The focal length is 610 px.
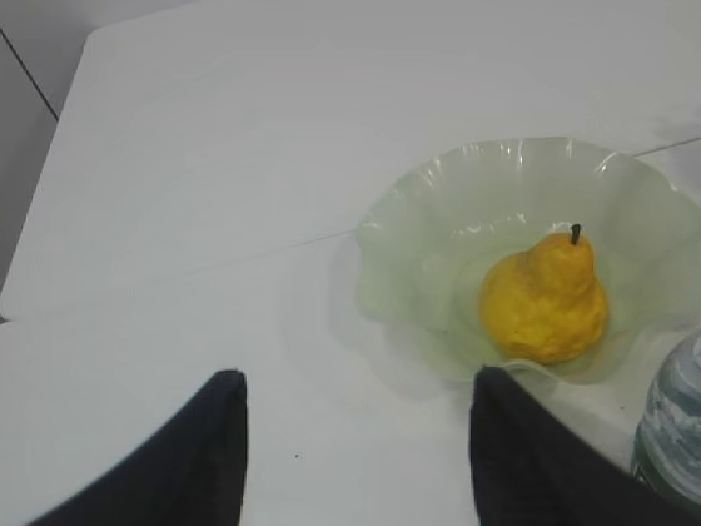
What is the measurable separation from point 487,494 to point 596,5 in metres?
0.708

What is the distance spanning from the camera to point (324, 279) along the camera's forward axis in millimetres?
479

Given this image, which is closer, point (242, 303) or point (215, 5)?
point (242, 303)

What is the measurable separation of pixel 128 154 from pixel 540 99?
43.2cm

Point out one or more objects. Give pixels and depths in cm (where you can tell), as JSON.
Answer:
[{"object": "plate", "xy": [408, 222], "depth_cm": 45.6}, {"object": "pear", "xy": [543, 298], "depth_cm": 34.8}, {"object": "water bottle", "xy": [696, 433]}]

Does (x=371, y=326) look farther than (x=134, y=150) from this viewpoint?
No

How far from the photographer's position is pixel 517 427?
9.5cm

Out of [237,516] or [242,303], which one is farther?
[242,303]

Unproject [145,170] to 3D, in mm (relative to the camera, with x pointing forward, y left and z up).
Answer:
(641, 213, 96)

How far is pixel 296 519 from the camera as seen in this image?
1.162ft

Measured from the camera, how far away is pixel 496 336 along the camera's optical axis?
1.207ft

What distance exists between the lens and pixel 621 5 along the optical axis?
67.6cm

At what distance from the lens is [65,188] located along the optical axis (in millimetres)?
647

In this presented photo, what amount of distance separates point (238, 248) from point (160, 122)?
263mm

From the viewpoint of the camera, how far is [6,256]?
1194 mm

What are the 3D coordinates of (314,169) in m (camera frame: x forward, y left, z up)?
(0.583, 0.034, 0.089)

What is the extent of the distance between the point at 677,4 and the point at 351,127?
0.373 metres

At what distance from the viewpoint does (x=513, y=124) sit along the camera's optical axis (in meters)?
0.569
